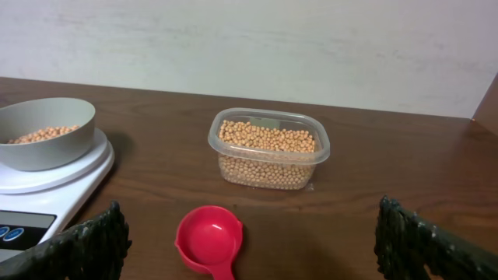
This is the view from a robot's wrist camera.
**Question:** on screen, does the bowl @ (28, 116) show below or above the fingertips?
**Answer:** above

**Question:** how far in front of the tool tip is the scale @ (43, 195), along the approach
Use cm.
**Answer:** 15.6 centimeters

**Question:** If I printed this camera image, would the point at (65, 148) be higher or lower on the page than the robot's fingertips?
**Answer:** higher

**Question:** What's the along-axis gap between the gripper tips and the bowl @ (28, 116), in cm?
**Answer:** 23.9 centimeters

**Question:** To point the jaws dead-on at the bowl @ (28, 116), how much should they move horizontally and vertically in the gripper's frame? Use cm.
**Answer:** 29.0 centimeters left, 3.9 centimeters down

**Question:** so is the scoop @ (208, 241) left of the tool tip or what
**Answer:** yep

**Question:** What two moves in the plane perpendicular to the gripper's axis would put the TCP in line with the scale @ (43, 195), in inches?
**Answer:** 9.0 inches left, 4.1 inches down

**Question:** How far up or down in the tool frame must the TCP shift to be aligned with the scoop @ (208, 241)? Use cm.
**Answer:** 13.3 centimeters down

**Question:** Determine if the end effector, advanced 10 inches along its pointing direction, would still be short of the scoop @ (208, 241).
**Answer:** nope

